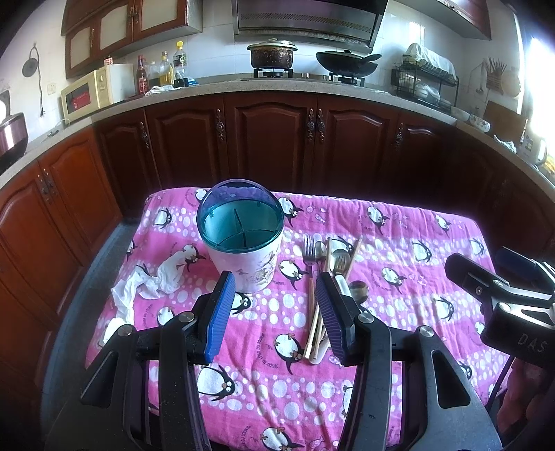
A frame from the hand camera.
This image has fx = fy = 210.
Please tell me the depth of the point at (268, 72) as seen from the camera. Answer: approx. 89.3 centimetres
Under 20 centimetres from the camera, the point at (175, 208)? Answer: no
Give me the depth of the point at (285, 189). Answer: approx. 105.8 centimetres
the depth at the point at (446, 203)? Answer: approx. 89.3 centimetres
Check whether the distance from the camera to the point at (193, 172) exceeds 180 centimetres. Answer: no
